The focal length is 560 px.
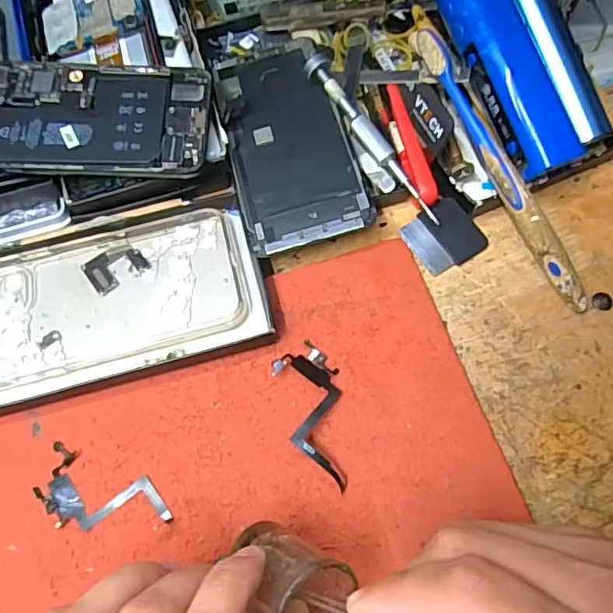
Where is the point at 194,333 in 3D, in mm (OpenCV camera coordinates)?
(-63, 15, 310)

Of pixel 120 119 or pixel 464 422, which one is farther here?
pixel 120 119

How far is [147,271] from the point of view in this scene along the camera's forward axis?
0.329 metres

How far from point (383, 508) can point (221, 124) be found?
0.767 feet

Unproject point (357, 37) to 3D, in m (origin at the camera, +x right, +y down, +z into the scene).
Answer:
(0.034, -0.177, 0.368)

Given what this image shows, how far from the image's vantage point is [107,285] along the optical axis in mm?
326

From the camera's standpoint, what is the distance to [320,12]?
14.73 inches

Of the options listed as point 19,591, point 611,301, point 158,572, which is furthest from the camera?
point 611,301

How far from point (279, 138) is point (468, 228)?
126mm

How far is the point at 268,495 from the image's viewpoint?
0.277 meters

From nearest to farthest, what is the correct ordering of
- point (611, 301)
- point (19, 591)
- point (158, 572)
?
point (158, 572)
point (19, 591)
point (611, 301)

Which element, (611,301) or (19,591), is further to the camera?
(611,301)

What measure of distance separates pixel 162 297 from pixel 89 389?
2.50 inches

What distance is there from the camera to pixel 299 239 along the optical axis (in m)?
0.312

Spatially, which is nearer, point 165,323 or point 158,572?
point 158,572

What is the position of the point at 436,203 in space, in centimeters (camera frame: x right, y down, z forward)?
(7.7, -6.1, 33.3)

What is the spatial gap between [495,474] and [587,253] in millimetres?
143

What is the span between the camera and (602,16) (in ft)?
1.564

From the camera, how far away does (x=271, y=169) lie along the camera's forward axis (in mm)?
334

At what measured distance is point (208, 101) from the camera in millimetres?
332

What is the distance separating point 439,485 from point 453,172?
178mm

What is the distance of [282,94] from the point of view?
0.352 metres

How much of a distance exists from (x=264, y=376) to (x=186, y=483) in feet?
0.219
